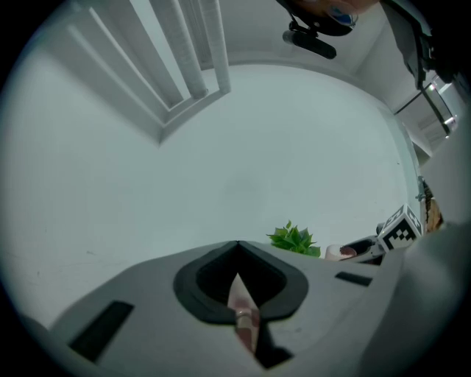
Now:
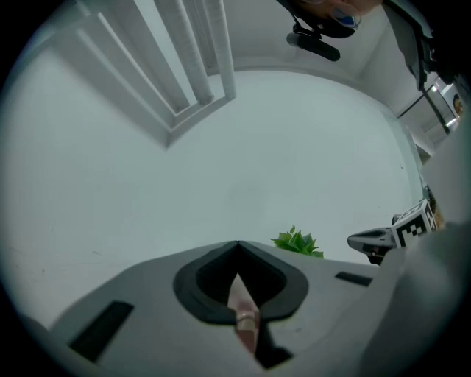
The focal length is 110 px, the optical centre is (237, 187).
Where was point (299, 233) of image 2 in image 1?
[295, 228]
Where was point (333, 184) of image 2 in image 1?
[330, 179]
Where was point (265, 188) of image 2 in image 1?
[260, 183]
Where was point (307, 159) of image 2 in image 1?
[303, 153]
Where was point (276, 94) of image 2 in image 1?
[271, 88]
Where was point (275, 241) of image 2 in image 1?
[271, 236]
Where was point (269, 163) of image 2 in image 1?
[265, 158]
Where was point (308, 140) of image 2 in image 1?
[304, 134]
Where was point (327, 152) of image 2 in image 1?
[323, 146]
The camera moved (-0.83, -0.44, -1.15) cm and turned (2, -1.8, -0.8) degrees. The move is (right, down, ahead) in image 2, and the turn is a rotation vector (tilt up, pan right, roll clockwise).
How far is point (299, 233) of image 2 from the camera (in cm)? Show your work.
In image 1: (295, 228)
Lens distortion: too large to triangulate
Estimated depth ≈ 44.9 cm
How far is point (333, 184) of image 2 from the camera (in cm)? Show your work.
In image 1: (330, 179)
Lens distortion: too large to triangulate
Estimated depth ≈ 54.3 cm
